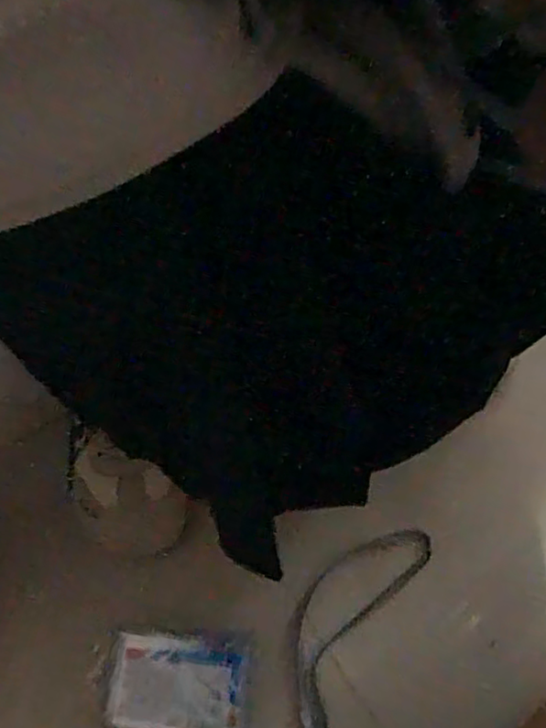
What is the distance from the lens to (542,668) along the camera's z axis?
1.739ft

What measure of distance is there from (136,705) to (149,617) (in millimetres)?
63

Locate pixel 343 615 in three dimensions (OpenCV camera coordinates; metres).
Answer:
(0.059, 0.214, 0.528)

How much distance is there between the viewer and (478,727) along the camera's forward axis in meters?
0.461

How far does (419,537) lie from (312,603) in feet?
0.357

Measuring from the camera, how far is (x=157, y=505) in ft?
1.753

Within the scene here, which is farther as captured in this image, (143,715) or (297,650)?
(297,650)

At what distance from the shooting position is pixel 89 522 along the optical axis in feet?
1.753

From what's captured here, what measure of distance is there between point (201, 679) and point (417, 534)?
0.720 ft

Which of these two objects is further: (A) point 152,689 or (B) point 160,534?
(B) point 160,534

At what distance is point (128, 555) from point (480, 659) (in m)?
0.310

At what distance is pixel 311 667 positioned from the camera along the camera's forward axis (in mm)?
509

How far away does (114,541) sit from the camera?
528 millimetres

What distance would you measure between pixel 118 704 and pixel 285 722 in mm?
129

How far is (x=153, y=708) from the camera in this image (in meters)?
0.473

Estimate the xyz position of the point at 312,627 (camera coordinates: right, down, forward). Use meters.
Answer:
(0.033, 0.224, 0.527)

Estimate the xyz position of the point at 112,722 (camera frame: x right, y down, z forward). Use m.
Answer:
(-0.122, 0.273, 0.468)

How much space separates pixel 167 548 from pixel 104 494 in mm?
71

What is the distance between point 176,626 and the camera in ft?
1.652

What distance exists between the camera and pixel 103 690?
18.87 inches
